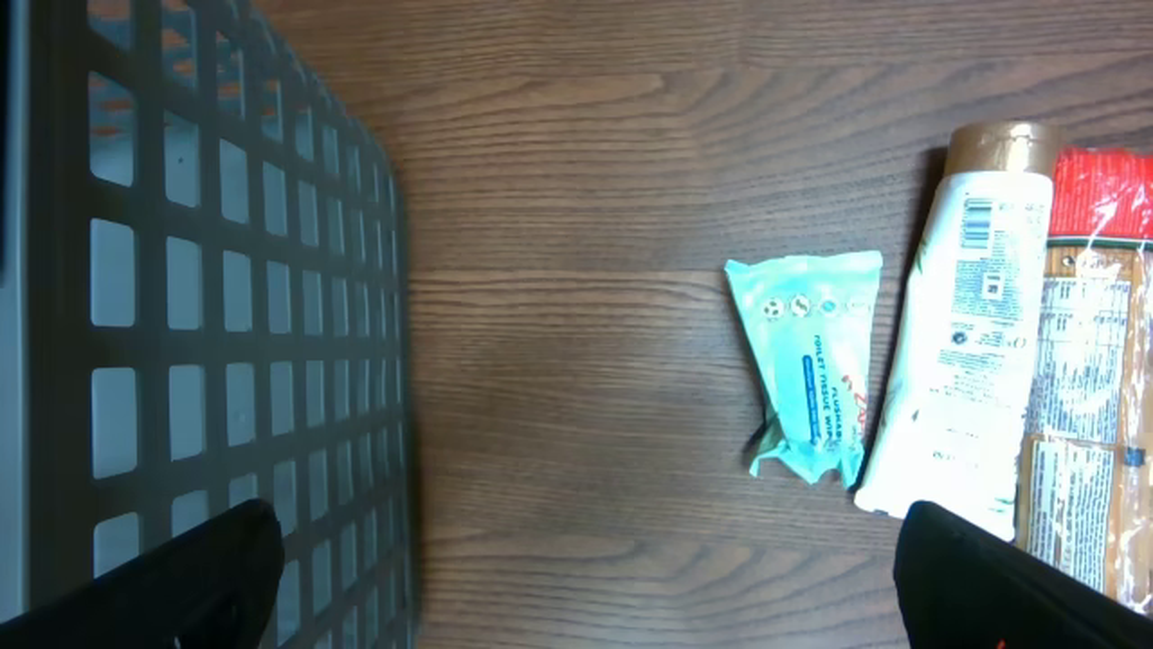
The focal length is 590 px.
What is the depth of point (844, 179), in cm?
34.2
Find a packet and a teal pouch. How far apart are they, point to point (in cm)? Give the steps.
Packet: pixel (1083, 503), depth ≈ 28.7 cm
Teal pouch: pixel (802, 296), depth ≈ 31.6 cm
Offset in the image plane ≈ 16.6 cm
Depth offset = 31.6 − 28.7 = 2.9 cm
Distance = √(offset in the image plane² + depth offset²) = √(16.6² + 2.9²) = 16.9 cm
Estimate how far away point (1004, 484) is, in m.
0.30
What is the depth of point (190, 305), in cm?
16.6
